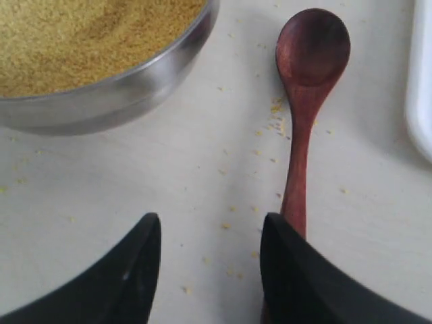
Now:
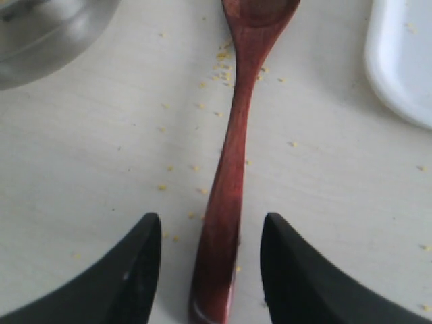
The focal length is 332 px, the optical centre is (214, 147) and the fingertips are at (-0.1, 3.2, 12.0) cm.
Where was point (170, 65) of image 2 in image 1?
[229, 115]
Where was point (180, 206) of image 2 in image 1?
[243, 245]
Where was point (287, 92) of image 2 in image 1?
[335, 143]
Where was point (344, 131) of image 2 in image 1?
[390, 181]
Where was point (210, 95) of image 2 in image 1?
[266, 143]
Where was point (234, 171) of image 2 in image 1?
[298, 215]
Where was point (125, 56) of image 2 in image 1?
[189, 106]
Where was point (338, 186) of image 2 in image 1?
[387, 232]
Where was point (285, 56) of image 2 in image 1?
[332, 111]
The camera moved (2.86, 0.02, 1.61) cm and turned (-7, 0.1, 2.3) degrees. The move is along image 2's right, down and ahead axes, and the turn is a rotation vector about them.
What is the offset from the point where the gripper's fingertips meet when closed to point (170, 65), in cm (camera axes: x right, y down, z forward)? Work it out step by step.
Match in image 1: (229, 115)
Lens distortion: small
Corrected for the turn = (229, 115) rotated by (7, -0.1, -2.3) degrees = (227, 73)
Parallax in x = 227 - 170 = 57 px
Pixels from centre = 227 - 214 = 13 px
Depth = (focal length · move right - pixels from centre · move ahead) / parallax = (332 · 2.86 - 13 · 1.61) / 57 = (949.52 - 20.93) / 57 = 928.59 / 57 = 16.3 cm
Right of the camera = (x - centre x) · depth / focal length = (170 - 214) · 16.3 / 332 = -2.2 cm
Down from the camera = (y - centre y) · depth / focal length = (65 - 147) · 16.3 / 332 = -4.0 cm
From the fingertips = (right, down, depth) - fingertips = (-2.2, -4.0, 16.3) - (-0.1, 3.2, 12.0) = (-2.1, -7.2, 4.3) cm
Is that point where the fingertips would close? no
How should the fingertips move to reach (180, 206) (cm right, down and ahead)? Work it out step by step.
Match in image 1: (243, 245)
Lens distortion: small
Corrected for the turn = (243, 245) rotated by (7, -0.1, -2.3) degrees = (245, 201)
Parallax in x = 245 - 180 = 65 px
Pixels from centre = 245 - 214 = 31 px
Depth = (focal length · move right - pixels from centre · move ahead) / parallax = (332 · 2.86 - 31 · 1.61) / 65 = (949.52 - 49.91) / 65 = 899.61 / 65 = 13.8 cm
Right of the camera = (x - centre x) · depth / focal length = (180 - 214) · 13.8 / 332 = -1.4 cm
Down from the camera = (y - centre y) · depth / focal length = (206 - 147) · 13.8 / 332 = 2.5 cm
From the fingertips = (right, down, depth) - fingertips = (-1.4, 2.5, 13.8) - (-0.1, 3.2, 12.0) = (-1.3, -0.7, 1.8) cm
Is that point where the fingertips would close? no
